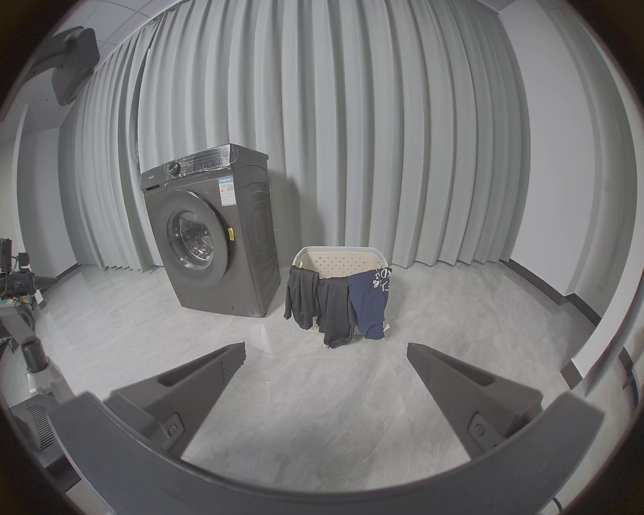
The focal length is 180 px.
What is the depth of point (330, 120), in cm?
91.7
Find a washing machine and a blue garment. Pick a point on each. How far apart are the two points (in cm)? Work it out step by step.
Washing machine: at (209, 199), depth ≈ 61.9 cm
Blue garment: at (367, 287), depth ≈ 60.1 cm
Offset across the image ≈ 71.0 cm
Depth offset = 61.9 - 60.1 = 1.8 cm
Distance = sqrt(offset across the image^2 + depth offset^2) = sqrt(71.0^2 + 1.8^2) = 71.0 cm
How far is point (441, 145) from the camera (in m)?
0.952
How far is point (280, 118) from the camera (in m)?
0.958
